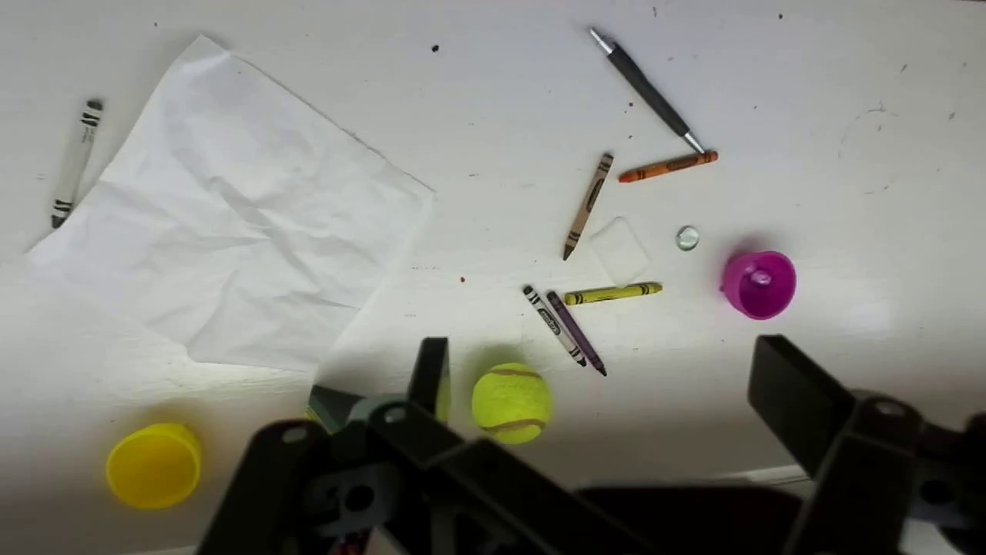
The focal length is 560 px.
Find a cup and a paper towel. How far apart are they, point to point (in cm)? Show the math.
Cup: pixel (742, 286), depth ~ 51.2 cm
Paper towel: pixel (254, 223), depth ~ 40.7 cm
Gap across the image ~ 40.0 cm
Depth gap = 51.2 - 40.7 = 10.5 cm
Total distance = sqrt(gap across the image**2 + depth gap**2) = sqrt(40.0**2 + 10.5**2) = 41.4 cm
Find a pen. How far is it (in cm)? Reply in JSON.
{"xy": [648, 89], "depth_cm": 45.1}
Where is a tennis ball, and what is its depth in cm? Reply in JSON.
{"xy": [511, 404], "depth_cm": 42.2}
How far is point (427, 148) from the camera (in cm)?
42.8
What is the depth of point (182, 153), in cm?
38.7
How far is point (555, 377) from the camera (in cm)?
49.3
